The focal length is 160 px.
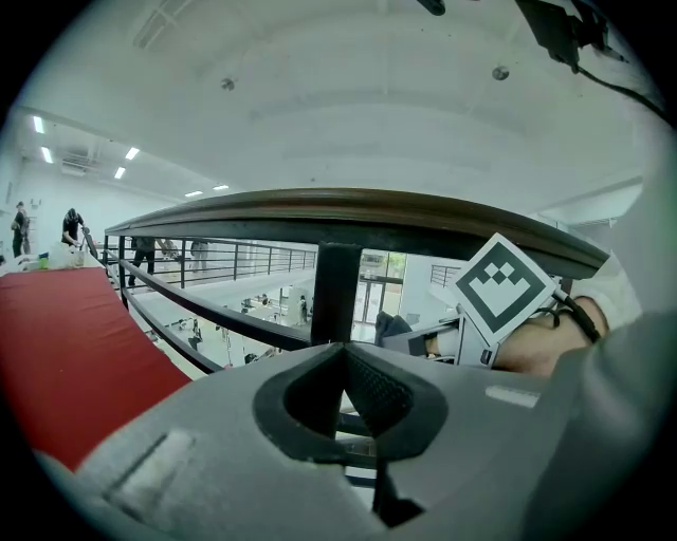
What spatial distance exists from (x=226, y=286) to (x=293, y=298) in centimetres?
496.5

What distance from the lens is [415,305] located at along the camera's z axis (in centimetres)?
700.0

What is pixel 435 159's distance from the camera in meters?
2.972

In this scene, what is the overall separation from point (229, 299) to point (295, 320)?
5.122 metres

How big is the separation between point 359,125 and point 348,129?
24.2 cm

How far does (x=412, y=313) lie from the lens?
23.088 ft

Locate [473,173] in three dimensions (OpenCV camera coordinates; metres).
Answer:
(3.299, -2.299, 2.973)

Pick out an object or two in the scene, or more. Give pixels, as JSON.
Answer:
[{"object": "handrail", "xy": [349, 212]}]

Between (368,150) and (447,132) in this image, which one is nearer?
(447,132)

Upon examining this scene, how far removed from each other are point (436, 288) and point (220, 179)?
24.888ft

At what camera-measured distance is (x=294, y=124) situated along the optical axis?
2.488 m

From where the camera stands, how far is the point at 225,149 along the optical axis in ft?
7.377

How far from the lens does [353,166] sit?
12.669 ft

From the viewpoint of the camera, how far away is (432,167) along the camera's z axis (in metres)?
3.284

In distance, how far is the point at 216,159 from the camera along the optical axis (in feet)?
7.103

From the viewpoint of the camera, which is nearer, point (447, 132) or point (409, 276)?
point (447, 132)

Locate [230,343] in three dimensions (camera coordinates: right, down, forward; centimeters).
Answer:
(-261.2, 185.2, 314.3)

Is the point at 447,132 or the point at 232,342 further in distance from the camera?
the point at 232,342
